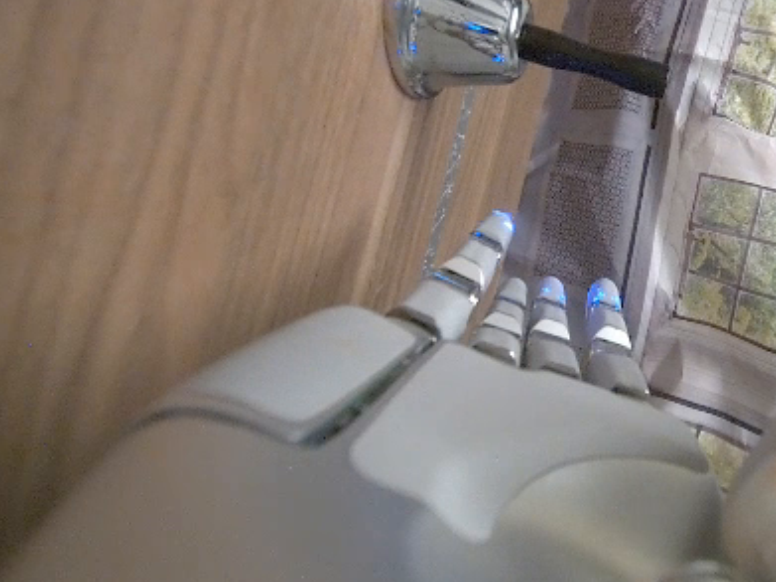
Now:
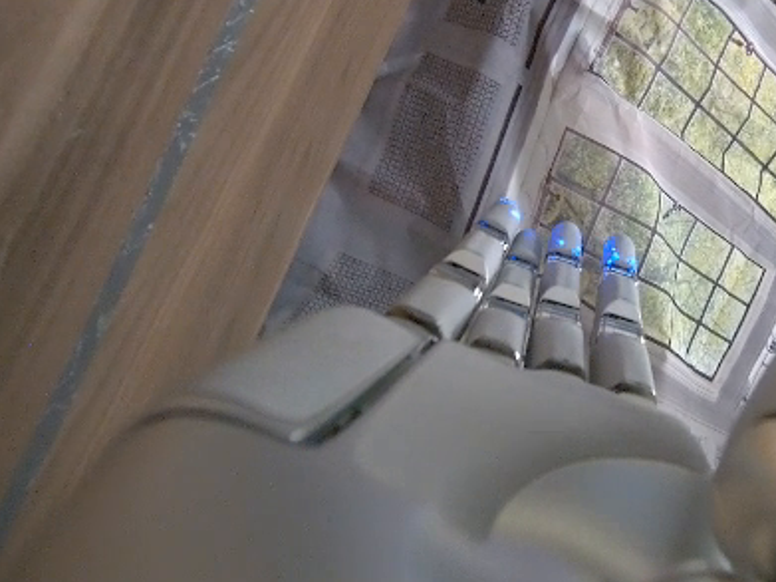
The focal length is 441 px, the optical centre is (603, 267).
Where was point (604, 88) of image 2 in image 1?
[730, 126]
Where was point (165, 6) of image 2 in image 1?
[418, 176]
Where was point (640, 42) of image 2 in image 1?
[758, 72]
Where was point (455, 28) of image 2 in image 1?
[583, 113]
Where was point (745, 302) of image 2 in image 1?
out of view
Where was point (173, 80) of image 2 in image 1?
[422, 228]
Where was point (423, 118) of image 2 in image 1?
[569, 199]
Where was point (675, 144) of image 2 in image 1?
out of view
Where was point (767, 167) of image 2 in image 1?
out of view
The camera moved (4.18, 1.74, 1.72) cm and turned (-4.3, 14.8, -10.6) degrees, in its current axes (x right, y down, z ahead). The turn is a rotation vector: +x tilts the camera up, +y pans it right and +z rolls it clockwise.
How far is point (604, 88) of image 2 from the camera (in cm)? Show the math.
In image 1: (730, 126)
Lens distortion: small, but non-square pixels can throw off triangulation
Estimated depth ≈ 50.0 cm
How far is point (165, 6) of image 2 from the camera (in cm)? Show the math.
In image 1: (418, 176)
Lens distortion: small, but non-square pixels can throw off triangulation
Estimated depth ≈ 19.8 cm
